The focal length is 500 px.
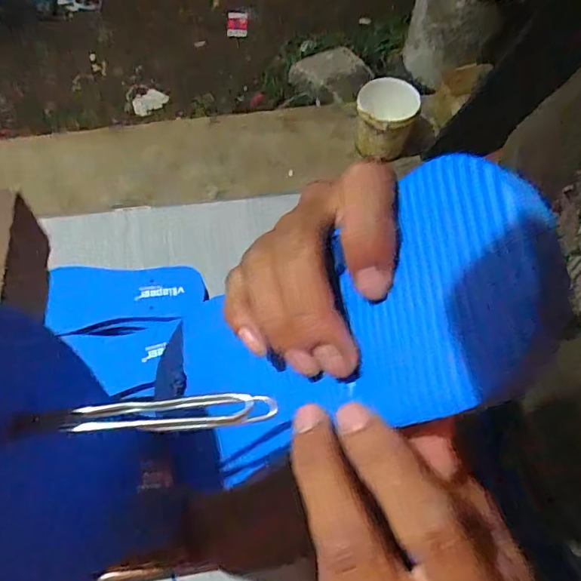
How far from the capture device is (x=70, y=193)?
3.311 ft

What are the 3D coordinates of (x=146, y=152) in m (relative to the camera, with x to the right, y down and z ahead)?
(-0.298, -0.284, 1.027)

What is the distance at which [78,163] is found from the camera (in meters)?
1.01

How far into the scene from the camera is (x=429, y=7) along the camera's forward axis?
1173 millimetres

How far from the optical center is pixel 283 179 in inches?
41.21

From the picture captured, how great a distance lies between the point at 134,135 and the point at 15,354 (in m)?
0.99

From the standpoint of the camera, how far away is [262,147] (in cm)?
105.9

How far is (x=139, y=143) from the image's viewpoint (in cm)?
103.9

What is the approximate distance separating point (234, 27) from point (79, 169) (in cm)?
69.3

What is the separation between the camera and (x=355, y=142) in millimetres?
1078

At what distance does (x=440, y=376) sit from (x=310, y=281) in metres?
0.05

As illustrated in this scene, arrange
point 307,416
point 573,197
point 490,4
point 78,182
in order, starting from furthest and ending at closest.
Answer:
point 490,4 → point 78,182 → point 573,197 → point 307,416

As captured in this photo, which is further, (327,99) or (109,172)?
(327,99)

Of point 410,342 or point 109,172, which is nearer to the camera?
point 410,342

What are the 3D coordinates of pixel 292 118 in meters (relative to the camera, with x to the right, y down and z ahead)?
(0.004, -0.385, 1.111)

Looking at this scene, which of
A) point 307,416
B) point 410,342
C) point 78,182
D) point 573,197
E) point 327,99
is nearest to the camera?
point 410,342

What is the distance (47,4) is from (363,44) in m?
0.95

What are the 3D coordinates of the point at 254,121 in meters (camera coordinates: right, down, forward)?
(-0.079, -0.372, 1.092)

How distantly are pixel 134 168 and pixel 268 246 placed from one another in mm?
925

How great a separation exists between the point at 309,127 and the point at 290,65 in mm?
345

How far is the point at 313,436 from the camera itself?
6.20 inches

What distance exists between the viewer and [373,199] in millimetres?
152

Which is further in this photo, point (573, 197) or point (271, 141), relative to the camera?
point (271, 141)
